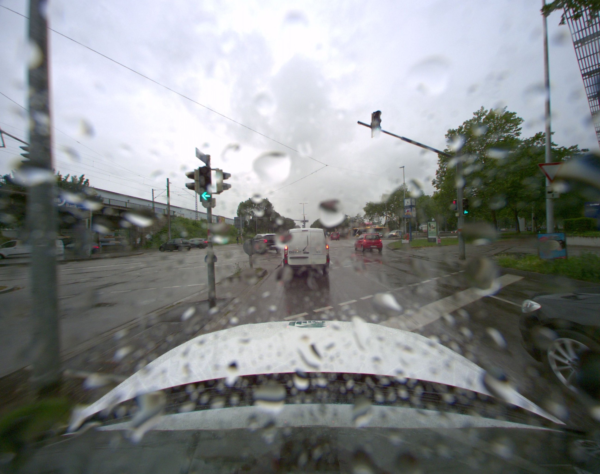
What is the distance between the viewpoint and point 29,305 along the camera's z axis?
2.02 meters

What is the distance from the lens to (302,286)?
7765 mm

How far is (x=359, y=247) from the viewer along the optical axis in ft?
64.4

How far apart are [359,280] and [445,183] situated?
103 feet

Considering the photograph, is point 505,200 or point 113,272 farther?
point 505,200

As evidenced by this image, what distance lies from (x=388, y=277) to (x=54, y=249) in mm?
7672

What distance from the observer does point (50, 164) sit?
2.12 meters

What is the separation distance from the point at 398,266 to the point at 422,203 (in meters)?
71.0

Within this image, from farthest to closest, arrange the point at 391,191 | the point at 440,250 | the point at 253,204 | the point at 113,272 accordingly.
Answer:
the point at 391,191 → the point at 253,204 → the point at 440,250 → the point at 113,272

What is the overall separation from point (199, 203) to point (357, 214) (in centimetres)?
7352

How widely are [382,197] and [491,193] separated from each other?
1909 inches

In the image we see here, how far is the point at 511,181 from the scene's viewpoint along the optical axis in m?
25.3

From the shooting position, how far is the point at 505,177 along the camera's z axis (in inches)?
1045

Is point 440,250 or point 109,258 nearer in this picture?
point 440,250

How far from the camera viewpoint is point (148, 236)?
38.8 metres

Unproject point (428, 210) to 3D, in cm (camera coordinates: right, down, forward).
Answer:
(4223, -866, 7651)

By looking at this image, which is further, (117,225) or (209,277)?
(117,225)

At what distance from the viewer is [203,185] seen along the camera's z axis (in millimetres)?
5254

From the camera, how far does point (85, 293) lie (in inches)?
258

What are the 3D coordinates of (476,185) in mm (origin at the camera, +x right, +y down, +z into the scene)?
(22630, -6477, 29435)

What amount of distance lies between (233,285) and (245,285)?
37 cm

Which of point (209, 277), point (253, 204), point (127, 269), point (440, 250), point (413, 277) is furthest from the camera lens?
point (253, 204)

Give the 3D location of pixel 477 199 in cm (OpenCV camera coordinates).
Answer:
(2215, -453, 2873)
